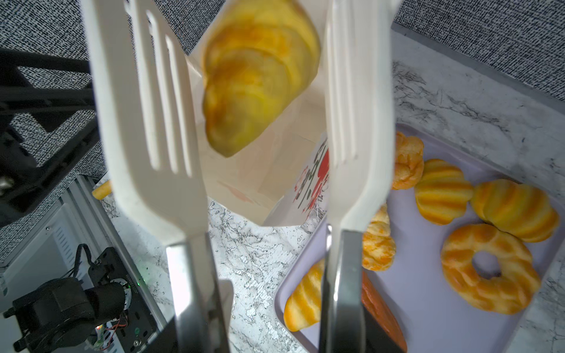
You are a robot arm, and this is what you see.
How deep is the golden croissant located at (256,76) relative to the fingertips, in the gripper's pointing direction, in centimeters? 4.2 cm
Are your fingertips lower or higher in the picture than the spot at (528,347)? higher
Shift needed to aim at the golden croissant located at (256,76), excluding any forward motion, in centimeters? 1.0 cm left and 8.3 cm up
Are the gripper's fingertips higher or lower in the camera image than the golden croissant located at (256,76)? lower
